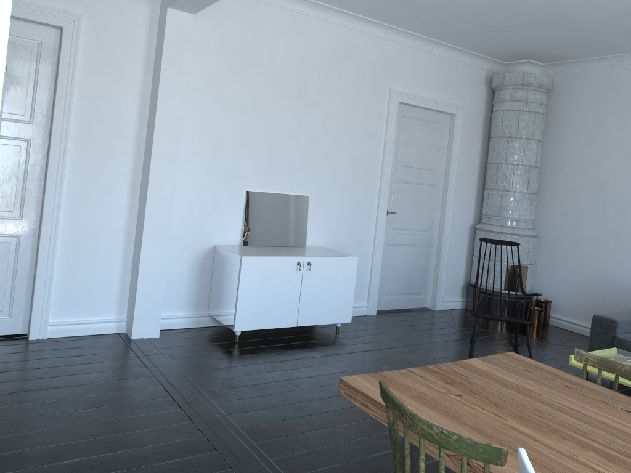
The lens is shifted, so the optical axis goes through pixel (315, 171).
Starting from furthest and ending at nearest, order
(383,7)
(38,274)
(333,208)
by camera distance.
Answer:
(333,208)
(383,7)
(38,274)

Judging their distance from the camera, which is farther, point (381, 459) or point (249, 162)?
point (249, 162)

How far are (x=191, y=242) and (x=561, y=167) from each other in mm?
4397

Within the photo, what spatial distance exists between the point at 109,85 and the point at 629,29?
464cm

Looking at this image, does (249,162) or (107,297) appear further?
(249,162)

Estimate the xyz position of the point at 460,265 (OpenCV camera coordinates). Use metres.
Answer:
(1.79, 1.15, 6.69)

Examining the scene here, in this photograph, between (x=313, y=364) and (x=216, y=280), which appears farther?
(x=216, y=280)

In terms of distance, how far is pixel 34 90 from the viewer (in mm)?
4050

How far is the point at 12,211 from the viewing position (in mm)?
4010

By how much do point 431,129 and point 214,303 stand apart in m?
3.22

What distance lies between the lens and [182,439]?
284cm

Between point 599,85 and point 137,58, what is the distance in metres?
4.98

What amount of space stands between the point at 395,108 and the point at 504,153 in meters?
1.51

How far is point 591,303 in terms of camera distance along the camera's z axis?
600cm

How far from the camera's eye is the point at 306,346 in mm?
4591

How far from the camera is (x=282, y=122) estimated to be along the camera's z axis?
518 cm

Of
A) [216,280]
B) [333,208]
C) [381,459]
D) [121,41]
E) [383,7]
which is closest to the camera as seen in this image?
[381,459]

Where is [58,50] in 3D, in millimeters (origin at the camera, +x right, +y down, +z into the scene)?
(-1954, -920, 4121)

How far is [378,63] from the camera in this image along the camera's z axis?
19.0ft

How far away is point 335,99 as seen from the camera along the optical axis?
5.51m

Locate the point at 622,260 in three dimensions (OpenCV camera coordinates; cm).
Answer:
(326, 94, 577)

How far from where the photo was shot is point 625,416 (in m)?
1.92

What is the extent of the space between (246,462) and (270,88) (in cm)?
328
